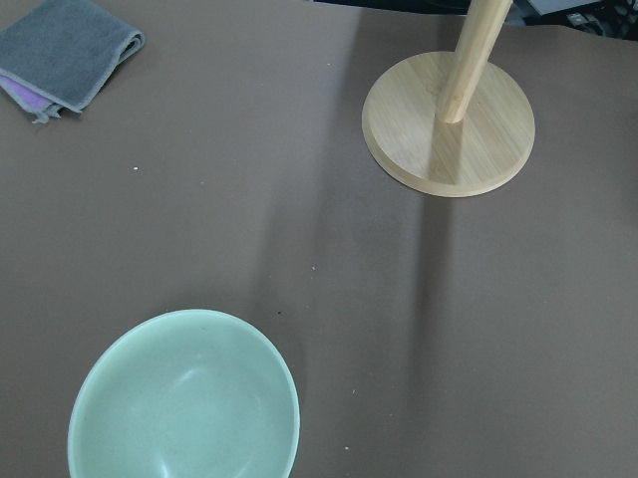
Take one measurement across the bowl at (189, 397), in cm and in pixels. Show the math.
Actual size ≈ 13.0 cm
Edge pixels: (79, 393), (296, 393)
Size in pixels = 296 - 79 = 217 px
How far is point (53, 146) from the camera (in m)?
0.413
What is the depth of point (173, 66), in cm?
44.8
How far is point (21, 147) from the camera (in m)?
0.414
